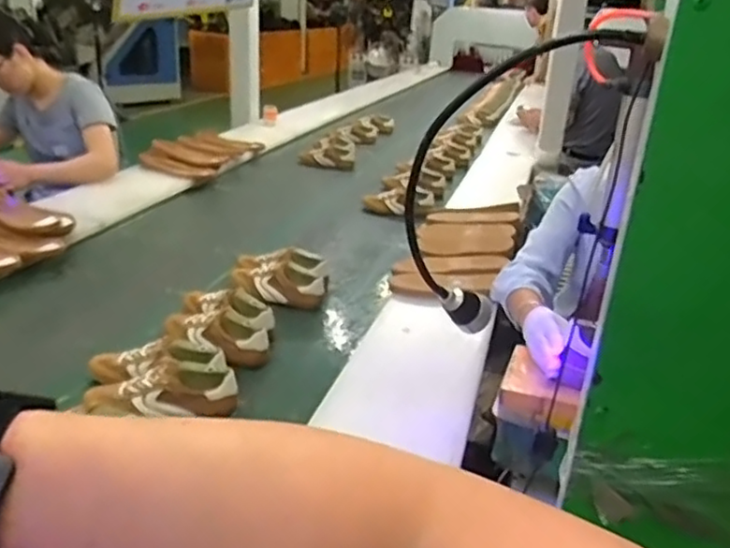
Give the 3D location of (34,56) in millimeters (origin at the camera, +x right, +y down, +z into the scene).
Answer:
(-1072, -705, 2210)

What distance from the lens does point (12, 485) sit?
0.747 feet

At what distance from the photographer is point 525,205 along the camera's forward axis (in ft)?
6.708

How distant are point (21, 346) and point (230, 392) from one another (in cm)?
53.7

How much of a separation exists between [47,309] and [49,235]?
0.268 m

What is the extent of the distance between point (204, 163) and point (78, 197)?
0.466 metres

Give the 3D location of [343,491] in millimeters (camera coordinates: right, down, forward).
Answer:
(-7, 77, 230)

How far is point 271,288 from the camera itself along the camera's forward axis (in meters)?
1.521

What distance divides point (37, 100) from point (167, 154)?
0.435 meters

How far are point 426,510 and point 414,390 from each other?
1045mm

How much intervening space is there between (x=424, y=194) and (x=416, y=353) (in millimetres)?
1092

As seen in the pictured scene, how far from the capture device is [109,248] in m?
1.755

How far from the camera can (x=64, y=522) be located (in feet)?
0.759

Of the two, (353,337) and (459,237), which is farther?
(459,237)

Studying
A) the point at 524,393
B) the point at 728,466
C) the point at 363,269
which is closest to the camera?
the point at 728,466

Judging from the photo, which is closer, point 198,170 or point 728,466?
point 728,466

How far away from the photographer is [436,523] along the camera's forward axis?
22.2 centimetres

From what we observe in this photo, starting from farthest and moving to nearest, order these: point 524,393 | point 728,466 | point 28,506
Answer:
point 524,393 → point 728,466 → point 28,506

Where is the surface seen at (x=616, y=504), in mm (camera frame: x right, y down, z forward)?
(242, 222, 607)

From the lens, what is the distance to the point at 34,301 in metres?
1.521

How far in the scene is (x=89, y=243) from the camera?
5.733 ft

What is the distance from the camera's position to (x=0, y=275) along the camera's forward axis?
60.94 inches
